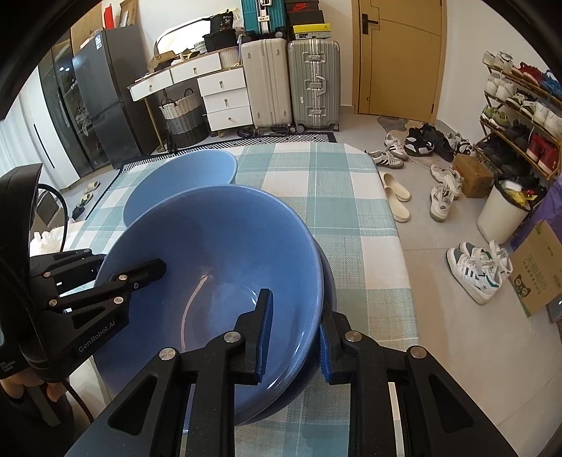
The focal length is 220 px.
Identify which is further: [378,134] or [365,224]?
[378,134]

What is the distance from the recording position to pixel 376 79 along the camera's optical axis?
1368 millimetres

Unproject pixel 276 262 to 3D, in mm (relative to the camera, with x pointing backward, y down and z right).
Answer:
(-155, 15, -10)

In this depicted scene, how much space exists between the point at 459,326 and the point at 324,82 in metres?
1.474

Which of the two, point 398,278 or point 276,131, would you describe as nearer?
point 398,278

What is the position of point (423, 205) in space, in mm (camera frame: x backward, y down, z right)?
(-869, -174, 628)

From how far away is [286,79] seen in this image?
1111 mm

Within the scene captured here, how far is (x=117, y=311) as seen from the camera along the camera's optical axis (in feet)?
0.298

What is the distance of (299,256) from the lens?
132mm

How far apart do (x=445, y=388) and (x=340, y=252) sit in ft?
0.675

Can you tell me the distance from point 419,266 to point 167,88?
2233 millimetres

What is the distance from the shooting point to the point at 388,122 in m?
1.535

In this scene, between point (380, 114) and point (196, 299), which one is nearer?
point (196, 299)

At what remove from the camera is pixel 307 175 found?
342 mm

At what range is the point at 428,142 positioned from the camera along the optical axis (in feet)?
3.639

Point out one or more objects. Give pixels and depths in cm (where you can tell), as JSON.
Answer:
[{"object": "white bin", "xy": [502, 214]}, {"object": "cardboard box", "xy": [534, 274]}, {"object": "darker blue dish", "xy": [306, 383]}, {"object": "table", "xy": [334, 197], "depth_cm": 30.5}]

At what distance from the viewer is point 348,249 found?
0.247 metres

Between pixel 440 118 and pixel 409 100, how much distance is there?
0.409 metres
